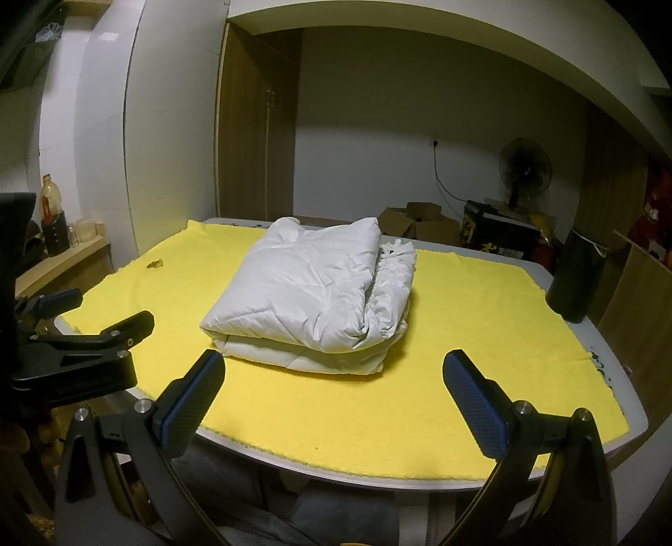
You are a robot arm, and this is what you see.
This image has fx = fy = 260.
<question>Report the depth value at the point at [447, 200]. Report lengths in cm. Round it.</question>
<answer>approx. 191 cm</answer>
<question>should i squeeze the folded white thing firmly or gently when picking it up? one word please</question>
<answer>gently</answer>
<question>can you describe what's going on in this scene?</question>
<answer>a folded white quilt-like bundle sits on a table covered with a yellow cloth, with dark gripper jaws in the foreground. behind the table there's a plain wall with a fan, some cardboard boxes and a wooden cabinet. a shelf with a bottle on it is off to the left.</answer>
<question>Give the depth of the fan at [525, 171] relative to the camera. Report lengths in cm. Round it.</question>
<answer>approx. 134 cm</answer>
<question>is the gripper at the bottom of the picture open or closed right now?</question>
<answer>it's open, with a wide gap between the two jaws.</answer>
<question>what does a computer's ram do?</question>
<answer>holds data temporarily while programs run</answer>
